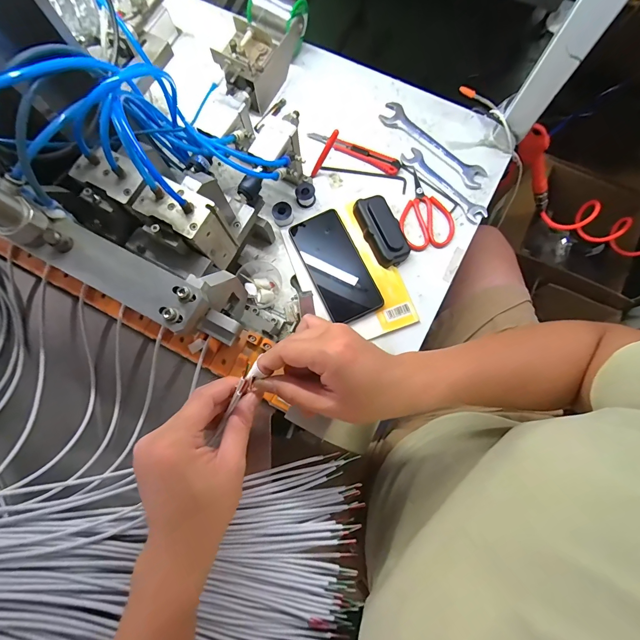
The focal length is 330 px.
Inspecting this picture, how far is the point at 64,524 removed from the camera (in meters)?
0.284

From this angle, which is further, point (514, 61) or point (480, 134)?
point (514, 61)

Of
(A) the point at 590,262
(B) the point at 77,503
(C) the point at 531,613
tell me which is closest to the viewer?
(C) the point at 531,613

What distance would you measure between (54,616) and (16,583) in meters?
0.041

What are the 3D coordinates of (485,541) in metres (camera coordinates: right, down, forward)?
(0.113, 0.151, 0.229)

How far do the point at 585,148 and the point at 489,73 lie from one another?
1.140 ft

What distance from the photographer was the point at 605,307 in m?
0.831

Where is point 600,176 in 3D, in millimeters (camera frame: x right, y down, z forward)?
(728, -373, 871)

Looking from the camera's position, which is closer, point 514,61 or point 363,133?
point 363,133

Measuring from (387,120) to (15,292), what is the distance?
563 mm

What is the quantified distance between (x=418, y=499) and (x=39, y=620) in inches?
13.02

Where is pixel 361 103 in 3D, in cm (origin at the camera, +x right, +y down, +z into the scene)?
(6.9, -35.8, 55.4)

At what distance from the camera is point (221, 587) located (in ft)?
0.984

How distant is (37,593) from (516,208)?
106.4cm

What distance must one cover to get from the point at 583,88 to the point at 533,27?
0.628 feet

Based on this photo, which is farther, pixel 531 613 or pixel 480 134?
pixel 480 134

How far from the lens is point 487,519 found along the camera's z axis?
0.238 meters

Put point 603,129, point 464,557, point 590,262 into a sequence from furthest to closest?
point 590,262
point 603,129
point 464,557

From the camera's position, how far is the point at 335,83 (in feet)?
1.842

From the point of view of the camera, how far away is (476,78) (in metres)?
1.009

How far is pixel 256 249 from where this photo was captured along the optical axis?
1.658ft

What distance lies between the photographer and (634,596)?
159 mm

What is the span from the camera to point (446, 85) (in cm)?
112.5
